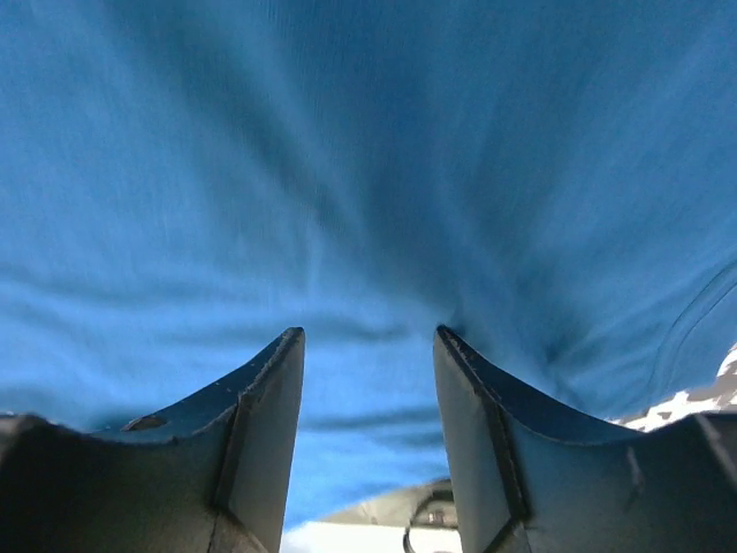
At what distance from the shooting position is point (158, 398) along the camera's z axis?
224 millimetres

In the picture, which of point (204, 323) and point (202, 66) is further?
point (204, 323)

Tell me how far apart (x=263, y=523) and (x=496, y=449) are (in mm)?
53

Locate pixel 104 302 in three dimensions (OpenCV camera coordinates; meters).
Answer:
(-0.101, 0.008, 0.168)

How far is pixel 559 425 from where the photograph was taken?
0.073m

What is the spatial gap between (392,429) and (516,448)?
182 millimetres

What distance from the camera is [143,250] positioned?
147 mm

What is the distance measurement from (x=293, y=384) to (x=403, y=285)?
0.169 feet

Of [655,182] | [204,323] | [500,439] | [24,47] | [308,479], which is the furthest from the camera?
[308,479]

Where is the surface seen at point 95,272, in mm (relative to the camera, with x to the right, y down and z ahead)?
(-97, -3, 156)

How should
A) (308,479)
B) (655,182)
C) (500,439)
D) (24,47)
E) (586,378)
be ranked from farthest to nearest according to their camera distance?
1. (308,479)
2. (586,378)
3. (655,182)
4. (24,47)
5. (500,439)

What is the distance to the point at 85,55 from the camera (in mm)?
101

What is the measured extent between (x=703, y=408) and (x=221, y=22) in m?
0.273

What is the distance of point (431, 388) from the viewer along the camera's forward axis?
8.38 inches

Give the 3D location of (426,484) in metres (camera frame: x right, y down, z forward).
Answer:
(0.038, 0.145, 0.320)

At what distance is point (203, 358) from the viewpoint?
19.6 centimetres

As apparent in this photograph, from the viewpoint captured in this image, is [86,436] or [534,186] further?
[534,186]

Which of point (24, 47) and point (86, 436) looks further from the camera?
point (24, 47)

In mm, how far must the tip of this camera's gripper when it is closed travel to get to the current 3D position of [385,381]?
65

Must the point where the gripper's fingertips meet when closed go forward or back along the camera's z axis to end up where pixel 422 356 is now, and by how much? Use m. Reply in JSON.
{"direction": "forward", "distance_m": 0.041}

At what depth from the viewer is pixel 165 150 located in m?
0.119

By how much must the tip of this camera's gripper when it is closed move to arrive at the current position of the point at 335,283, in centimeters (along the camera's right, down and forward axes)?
(-1.1, -1.8, 0.8)

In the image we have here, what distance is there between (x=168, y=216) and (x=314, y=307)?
59mm

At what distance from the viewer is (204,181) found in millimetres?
127

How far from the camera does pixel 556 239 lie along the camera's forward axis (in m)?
0.139

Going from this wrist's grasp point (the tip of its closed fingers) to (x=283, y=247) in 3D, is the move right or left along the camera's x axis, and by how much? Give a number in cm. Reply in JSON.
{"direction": "left", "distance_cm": 2.7}

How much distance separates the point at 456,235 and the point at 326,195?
0.136ft
